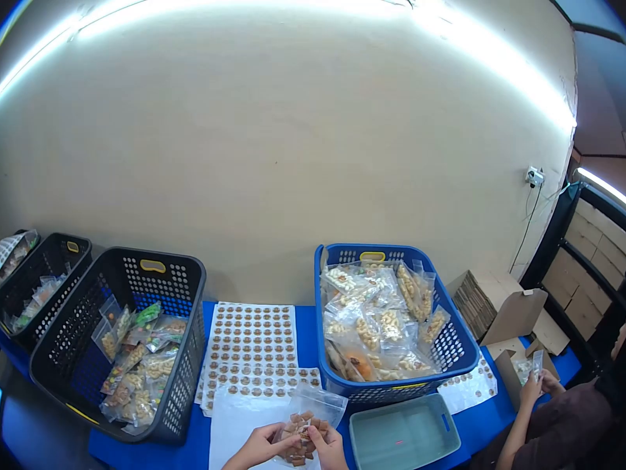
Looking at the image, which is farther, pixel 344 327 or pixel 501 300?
pixel 501 300

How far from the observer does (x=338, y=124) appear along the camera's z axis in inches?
28.62

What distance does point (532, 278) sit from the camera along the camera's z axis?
1.159 m

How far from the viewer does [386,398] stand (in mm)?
530

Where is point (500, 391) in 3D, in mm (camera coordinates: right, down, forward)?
(794, 656, 609)

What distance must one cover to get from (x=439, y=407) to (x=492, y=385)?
1.247ft

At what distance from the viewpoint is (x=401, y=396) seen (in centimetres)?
52.4

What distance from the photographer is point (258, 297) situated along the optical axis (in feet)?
3.165

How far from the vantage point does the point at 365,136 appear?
2.444 feet

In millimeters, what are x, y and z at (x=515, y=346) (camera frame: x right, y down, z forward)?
(1069, 582, 821)

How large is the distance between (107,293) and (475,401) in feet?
4.671

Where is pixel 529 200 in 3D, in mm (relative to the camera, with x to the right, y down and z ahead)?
(1093, -181, 828)

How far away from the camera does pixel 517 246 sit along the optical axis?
100.2 cm

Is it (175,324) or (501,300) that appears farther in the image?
(501,300)

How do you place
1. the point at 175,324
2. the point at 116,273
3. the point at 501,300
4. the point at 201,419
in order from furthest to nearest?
the point at 116,273, the point at 501,300, the point at 175,324, the point at 201,419

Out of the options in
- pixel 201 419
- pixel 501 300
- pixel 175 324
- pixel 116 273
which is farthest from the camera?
pixel 116 273

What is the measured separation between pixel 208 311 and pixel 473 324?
4.068ft

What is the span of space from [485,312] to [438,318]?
456mm

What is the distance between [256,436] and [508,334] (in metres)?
1.234

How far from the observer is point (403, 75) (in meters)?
0.670

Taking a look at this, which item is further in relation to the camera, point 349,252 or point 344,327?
point 349,252

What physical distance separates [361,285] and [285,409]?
0.470 metres

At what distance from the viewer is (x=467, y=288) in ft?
3.402
